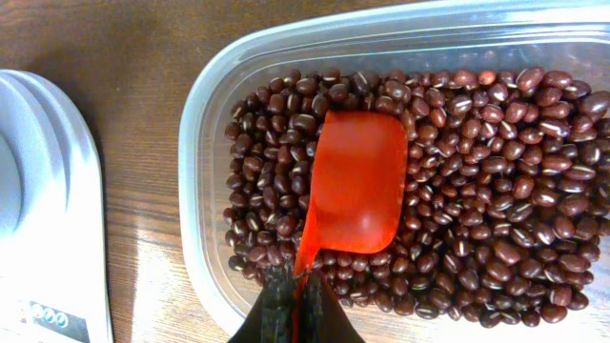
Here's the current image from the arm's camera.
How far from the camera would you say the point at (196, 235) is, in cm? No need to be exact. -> 12 cm.
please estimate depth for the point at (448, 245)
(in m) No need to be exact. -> 0.12 m.
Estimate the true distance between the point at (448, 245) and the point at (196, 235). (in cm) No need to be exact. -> 10 cm.
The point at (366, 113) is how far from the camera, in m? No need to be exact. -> 0.11 m.
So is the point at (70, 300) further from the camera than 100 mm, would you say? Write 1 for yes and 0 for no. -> 1
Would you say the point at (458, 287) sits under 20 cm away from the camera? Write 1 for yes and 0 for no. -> 1
